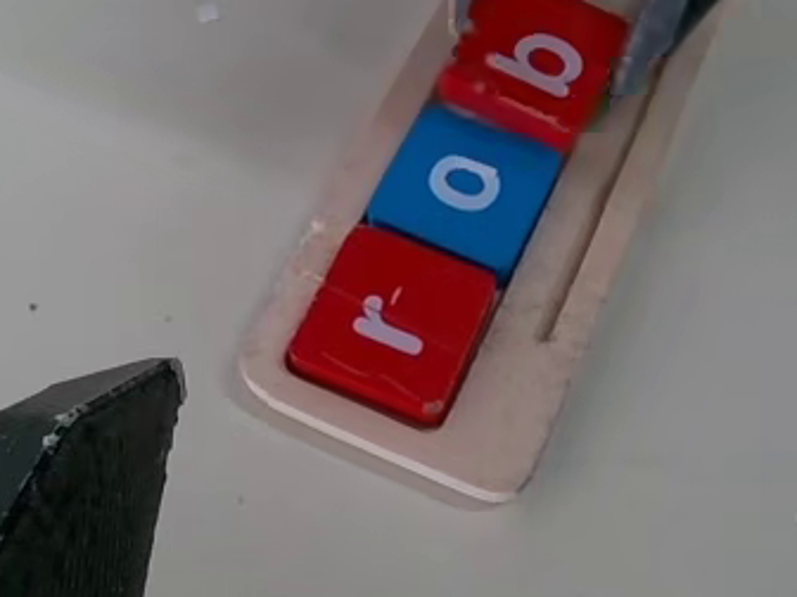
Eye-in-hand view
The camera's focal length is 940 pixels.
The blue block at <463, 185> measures 3.2cm across.
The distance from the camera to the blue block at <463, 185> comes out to 19.1cm.
